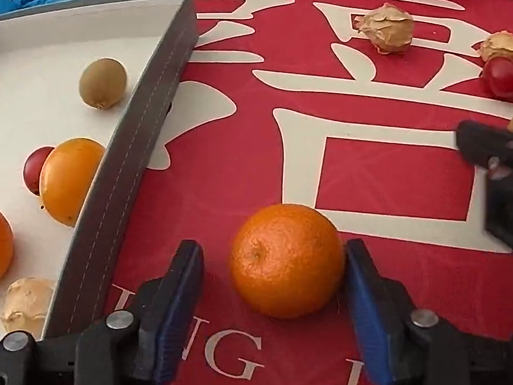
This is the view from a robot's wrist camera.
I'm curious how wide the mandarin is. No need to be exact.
The physical width of the mandarin comes out to 36 mm.
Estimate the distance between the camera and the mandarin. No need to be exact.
The camera depth at the mandarin is 101 mm.
